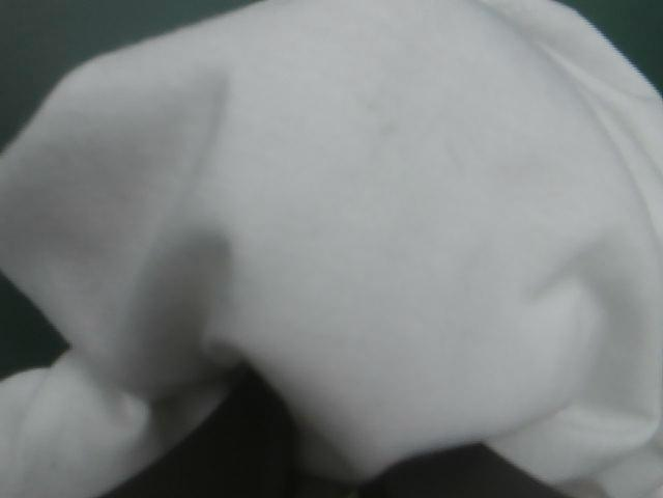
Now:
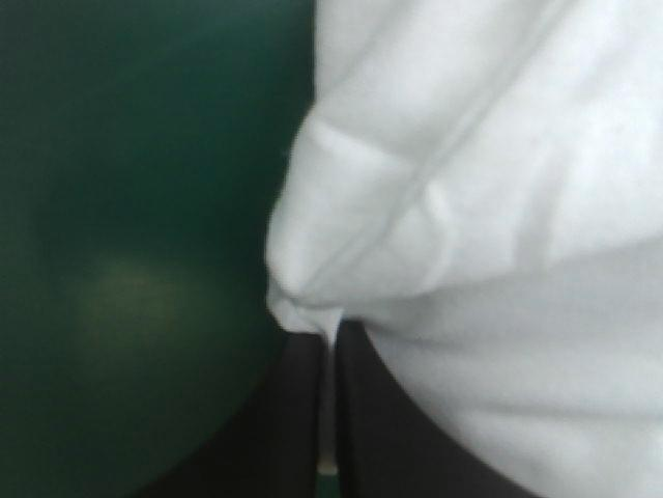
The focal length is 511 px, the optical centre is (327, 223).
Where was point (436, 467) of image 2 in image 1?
on the gripper
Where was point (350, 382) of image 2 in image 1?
on the gripper
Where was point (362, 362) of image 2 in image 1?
on the gripper
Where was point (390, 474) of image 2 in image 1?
on the gripper
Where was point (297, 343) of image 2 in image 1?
on the gripper
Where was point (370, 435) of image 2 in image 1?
on the gripper
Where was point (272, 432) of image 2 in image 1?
on the gripper
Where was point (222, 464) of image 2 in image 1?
on the gripper
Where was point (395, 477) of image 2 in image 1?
on the gripper
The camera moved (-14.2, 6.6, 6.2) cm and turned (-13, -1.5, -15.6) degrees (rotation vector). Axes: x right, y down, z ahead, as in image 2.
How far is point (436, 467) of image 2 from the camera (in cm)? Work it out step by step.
Same point in image 1: it moves with the camera, so can't triangulate
Depth by eye: about 6.4 cm
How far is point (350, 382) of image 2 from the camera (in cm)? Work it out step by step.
Same point in image 1: it moves with the camera, so can't triangulate
Depth by eye: about 8.9 cm
